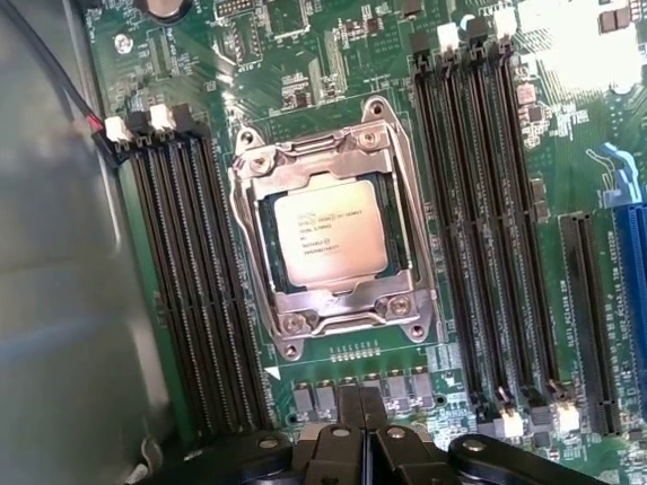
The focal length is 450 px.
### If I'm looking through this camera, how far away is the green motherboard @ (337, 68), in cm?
Looks like 18.2 cm.

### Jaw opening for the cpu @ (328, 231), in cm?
Looks like 4.2 cm.

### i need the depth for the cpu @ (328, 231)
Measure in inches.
Approximately 7.2 in.

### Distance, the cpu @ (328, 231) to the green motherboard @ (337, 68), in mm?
My estimate is 68 mm.

